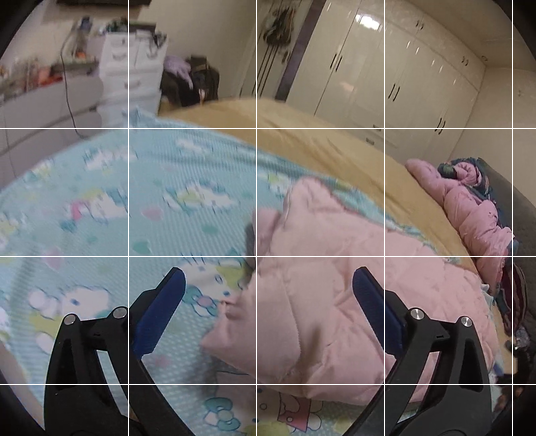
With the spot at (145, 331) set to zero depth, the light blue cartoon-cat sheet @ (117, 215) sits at 18.0 cm.
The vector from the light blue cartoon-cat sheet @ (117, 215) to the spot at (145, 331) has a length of 25.0 cm.
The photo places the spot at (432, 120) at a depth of 182.1 cm.
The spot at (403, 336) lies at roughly 5.6 cm from the camera.
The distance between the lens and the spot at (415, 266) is 22.4 cm.
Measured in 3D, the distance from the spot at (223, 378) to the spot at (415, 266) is 27.1 cm.
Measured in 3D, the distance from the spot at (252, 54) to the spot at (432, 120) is 273.6 cm.
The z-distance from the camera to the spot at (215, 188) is 37.1 cm.
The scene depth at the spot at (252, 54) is 246.2 cm.
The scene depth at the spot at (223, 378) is 14.5 cm.
